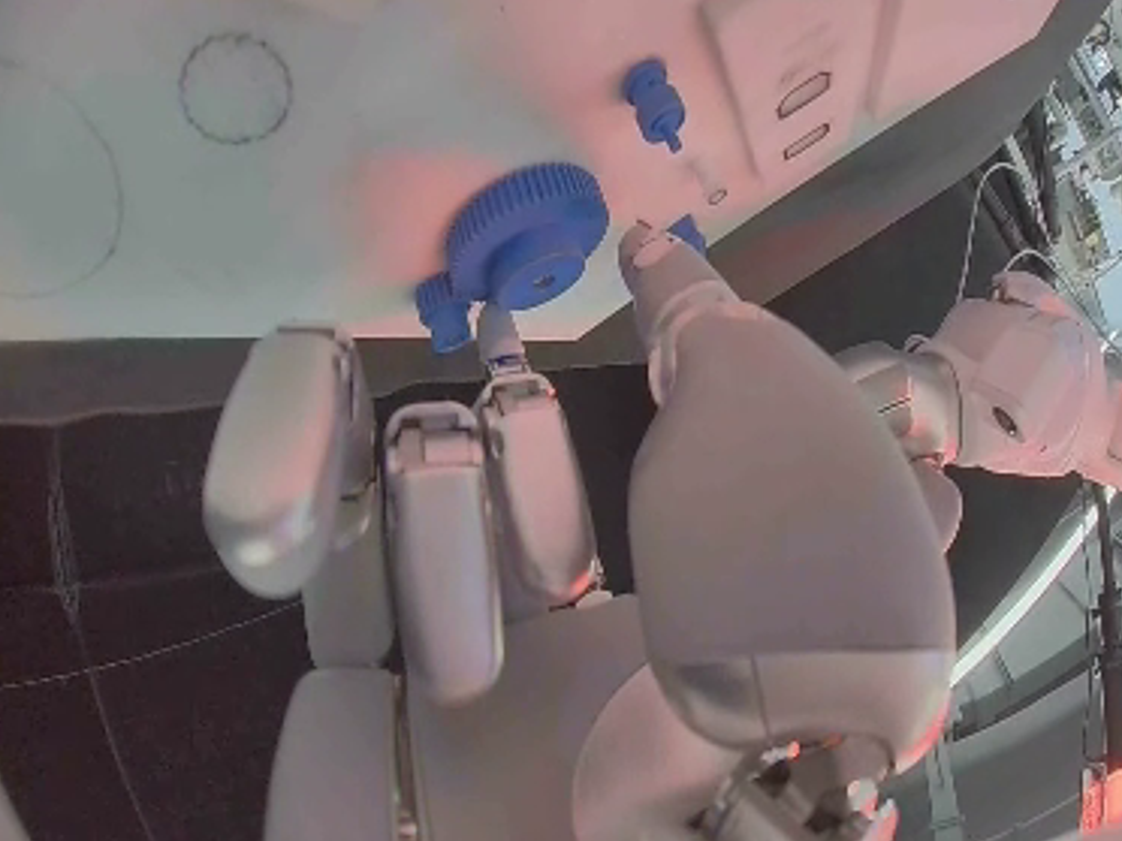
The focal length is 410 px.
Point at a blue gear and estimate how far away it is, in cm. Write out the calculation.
Position in the image: (523, 242)
Edge pixels: (447, 264), (607, 211)
Apparent span = sqrt((607 - 447)^2 + (264 - 211)^2) = 169 px
Actual span: about 5.7 cm
Depth = focal length * actual span / apparent span = 410 * 5.7 / 169 = 13.8 cm
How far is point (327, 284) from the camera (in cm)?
11.7
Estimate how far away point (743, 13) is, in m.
0.090
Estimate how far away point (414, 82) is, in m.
0.076
